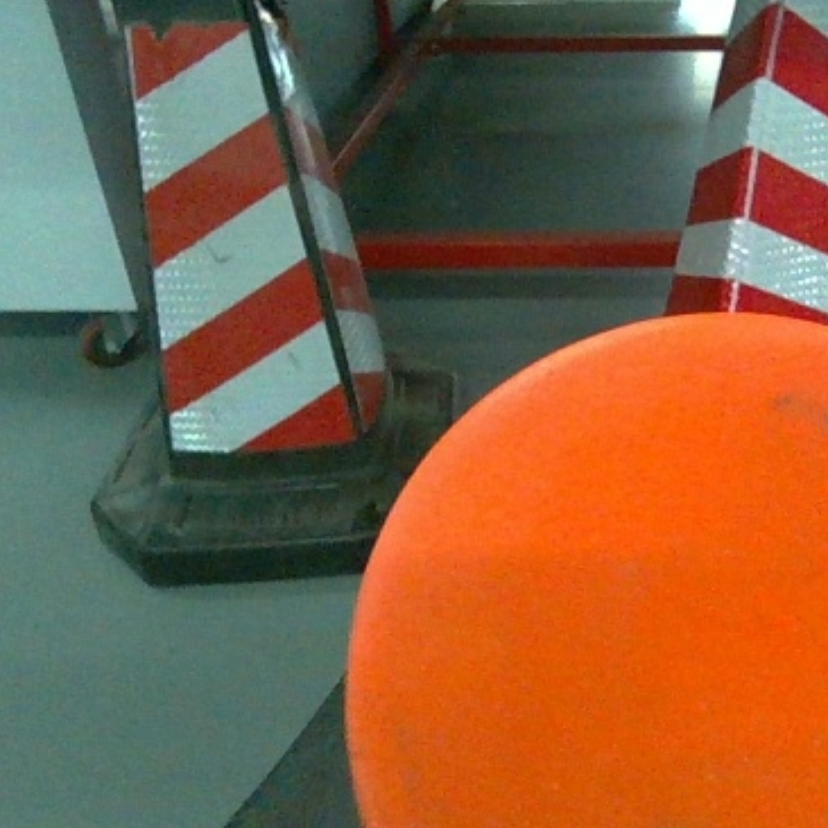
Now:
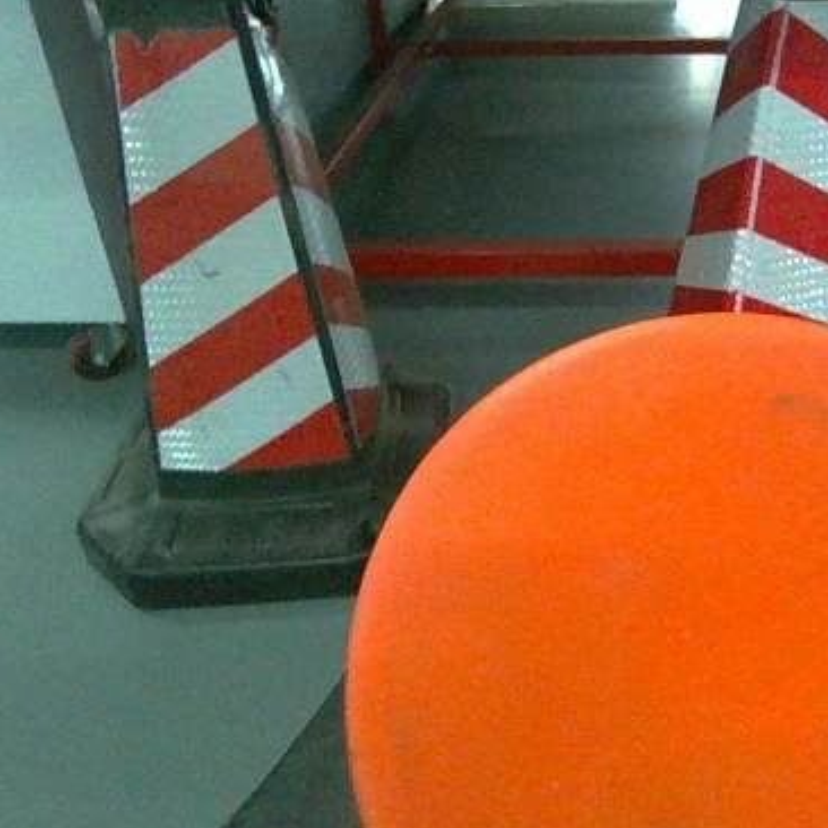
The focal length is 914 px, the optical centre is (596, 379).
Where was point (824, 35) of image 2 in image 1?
[818, 28]
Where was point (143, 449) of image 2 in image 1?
[155, 431]
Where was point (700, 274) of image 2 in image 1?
[698, 263]
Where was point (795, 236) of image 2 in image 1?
[789, 224]
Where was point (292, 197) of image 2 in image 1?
[301, 186]
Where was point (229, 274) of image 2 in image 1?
[240, 261]
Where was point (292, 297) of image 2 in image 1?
[301, 283]
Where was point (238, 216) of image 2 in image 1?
[248, 203]
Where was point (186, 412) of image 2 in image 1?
[197, 395]
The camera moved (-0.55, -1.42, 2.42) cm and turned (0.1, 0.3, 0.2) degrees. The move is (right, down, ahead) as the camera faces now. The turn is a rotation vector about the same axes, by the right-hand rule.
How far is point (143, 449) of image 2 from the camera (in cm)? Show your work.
Same point in image 1: (155, 431)
Lens distortion: small
With the camera's turn undone = (155, 431) rotated by (-0.1, -0.3, -0.2) degrees = (149, 434)
Shift in y = 434 - 449 = -15 px
Pixels from centre = 434 - 379 = 55 px
Depth = (focal length * move down - pixels from centre * move ahead) / shift = (914 * (-1.42) - 55 * 2.42) / (-15) = (-1297.88 - 133.1) / (-15) = -1430.98 / (-15) = 95.4 cm
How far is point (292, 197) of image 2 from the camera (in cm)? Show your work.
Same point in image 1: (301, 186)
Lens distortion: small
With the camera's turn undone = (301, 186) rotated by (-0.1, -0.3, -0.2) degrees = (295, 188)
Shift in y = 188 - 197 = -9 px, too small to triangulate
Depth by eye ~ 79.3 cm
